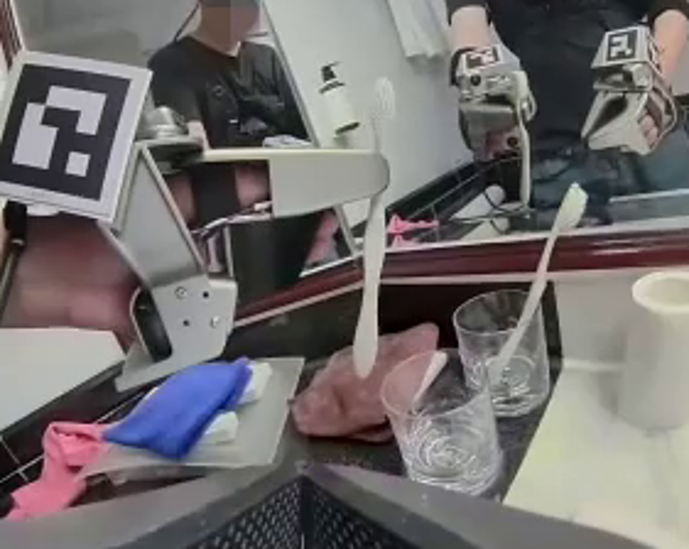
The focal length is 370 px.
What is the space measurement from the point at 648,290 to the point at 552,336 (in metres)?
0.12

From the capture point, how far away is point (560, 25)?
65.7 centimetres

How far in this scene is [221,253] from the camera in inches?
7.88

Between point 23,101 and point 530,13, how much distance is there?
93.4 cm

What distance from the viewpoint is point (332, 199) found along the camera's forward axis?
0.603 ft

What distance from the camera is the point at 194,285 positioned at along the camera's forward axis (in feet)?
0.54

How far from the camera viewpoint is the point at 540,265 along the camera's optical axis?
0.30 meters

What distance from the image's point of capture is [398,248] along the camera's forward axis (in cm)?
42.5

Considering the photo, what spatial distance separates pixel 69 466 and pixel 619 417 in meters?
0.59

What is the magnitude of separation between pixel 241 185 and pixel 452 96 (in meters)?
1.40

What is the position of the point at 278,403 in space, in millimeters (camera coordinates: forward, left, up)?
(393, 72, -144)

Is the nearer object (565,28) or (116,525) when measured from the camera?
(116,525)

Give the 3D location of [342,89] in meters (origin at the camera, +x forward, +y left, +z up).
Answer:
(0.807, 0.001, 0.430)

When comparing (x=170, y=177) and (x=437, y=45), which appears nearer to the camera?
(x=170, y=177)

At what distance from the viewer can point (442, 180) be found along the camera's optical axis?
1249 millimetres

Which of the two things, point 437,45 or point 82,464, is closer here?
point 82,464

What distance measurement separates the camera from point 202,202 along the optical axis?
0.16 meters

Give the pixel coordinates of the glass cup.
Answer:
(447,425)
